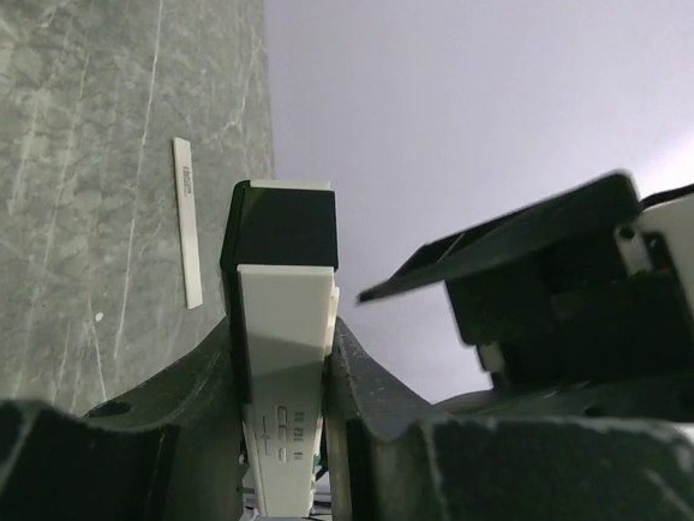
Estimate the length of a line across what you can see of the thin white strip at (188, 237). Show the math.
Actual size ≈ 15.3 cm
Endpoints: (180, 138), (194, 306)
Apparent size = √((194 - 180)² + (306 - 138)²) = 169 px
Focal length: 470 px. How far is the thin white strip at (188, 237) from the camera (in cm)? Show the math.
Depth = focal length · actual size / apparent size = 470 · 15.3 / 169 = 42.6 cm
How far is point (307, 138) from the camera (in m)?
0.807
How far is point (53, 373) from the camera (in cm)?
25.1
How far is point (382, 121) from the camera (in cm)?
78.3
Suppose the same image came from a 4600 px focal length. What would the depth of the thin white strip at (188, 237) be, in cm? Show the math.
Depth = focal length · actual size / apparent size = 4600 · 15.3 / 169 = 416.4 cm
